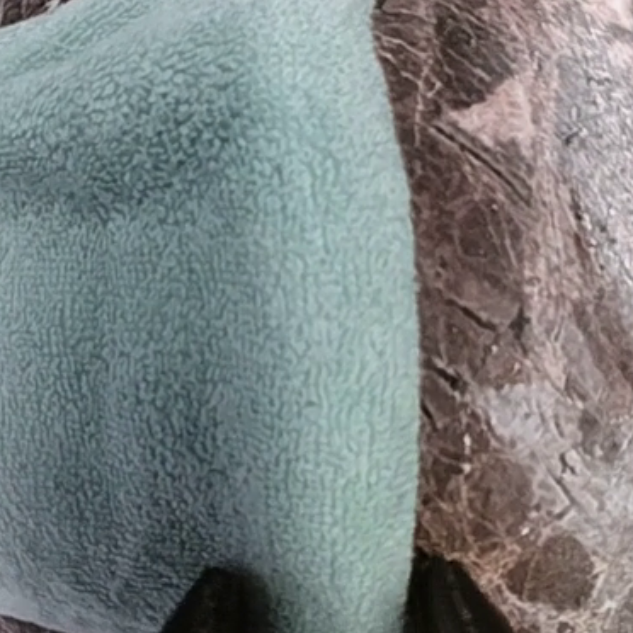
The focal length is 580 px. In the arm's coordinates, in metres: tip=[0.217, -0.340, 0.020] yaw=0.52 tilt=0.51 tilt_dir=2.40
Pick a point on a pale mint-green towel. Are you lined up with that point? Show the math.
Pale mint-green towel: pixel (102, 262)
Going straight down, the gripper lands at: (335, 590)
Gap right in the picture: about -0.035 m
Gap up in the picture: about 0.057 m
Picture right, in the arm's axes = (cos(yaw), sin(yaw)) = (cos(0.52), sin(0.52)) = (0.868, 0.497)
Picture up, in the arm's axes = (-sin(yaw), cos(yaw)) = (-0.497, 0.868)
Move = gap right * picture right + gap up * picture up = -0.035 * (0.868, 0.497) + 0.057 * (-0.497, 0.868) = (-0.059, 0.032) m
Target = tip + move = (0.217, -0.340) + (-0.059, 0.032) = (0.158, -0.308) m
Distance to move = sqrt((-0.059)^2 + 0.032^2) = 0.067 m
Lined up (within 0.02 m)? 0.067 >= 0.02, so no
